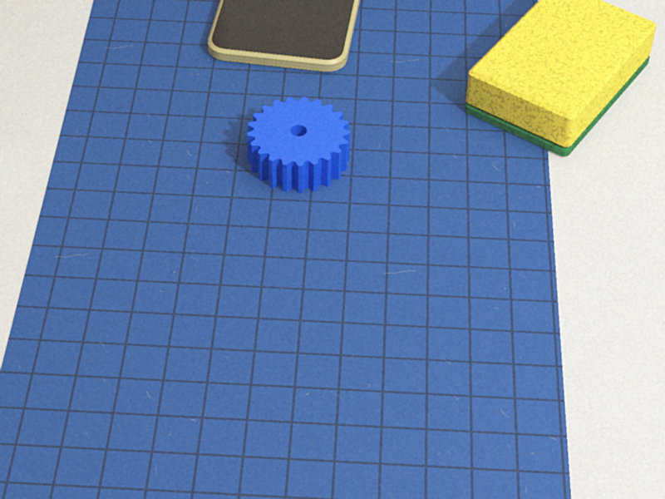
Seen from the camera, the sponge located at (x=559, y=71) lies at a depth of 32.0 inches.
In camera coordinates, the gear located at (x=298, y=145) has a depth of 30.9 inches.
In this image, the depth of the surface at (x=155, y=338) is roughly 28.3 inches.
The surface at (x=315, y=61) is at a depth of 33.3 inches.
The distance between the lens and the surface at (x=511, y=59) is 32.2 inches.
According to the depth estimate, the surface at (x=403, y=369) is 27.9 inches from the camera.
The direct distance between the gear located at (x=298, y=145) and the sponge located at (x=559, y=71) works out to 5.7 inches.
